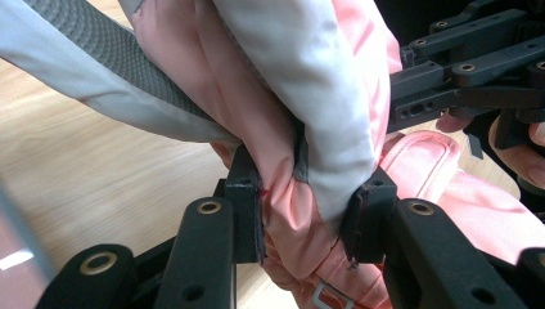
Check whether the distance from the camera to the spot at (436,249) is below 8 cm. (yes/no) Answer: Yes
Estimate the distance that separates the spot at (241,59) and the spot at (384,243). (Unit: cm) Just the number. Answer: 6.5
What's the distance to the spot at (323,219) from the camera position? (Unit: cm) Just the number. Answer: 8.5
